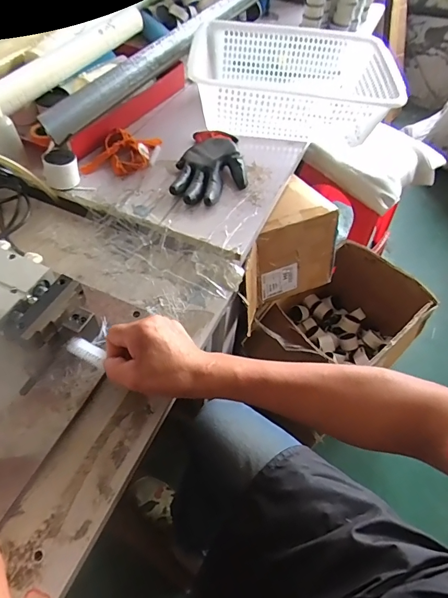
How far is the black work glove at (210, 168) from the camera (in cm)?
67.0
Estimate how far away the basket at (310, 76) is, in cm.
77.4
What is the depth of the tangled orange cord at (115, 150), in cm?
67.9
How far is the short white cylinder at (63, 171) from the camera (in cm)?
62.3
